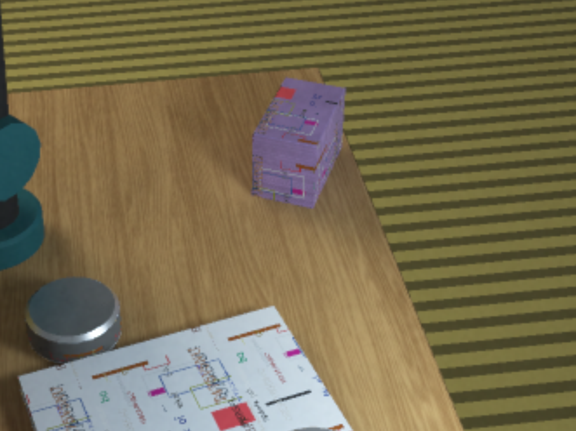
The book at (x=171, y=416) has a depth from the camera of 3 feet.
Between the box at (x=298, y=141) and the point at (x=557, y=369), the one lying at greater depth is the point at (x=557, y=369).
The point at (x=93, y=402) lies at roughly 3 feet from the camera.
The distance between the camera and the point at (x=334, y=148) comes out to 4 feet.
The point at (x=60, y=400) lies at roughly 3 feet from the camera.
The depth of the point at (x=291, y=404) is 3 feet.
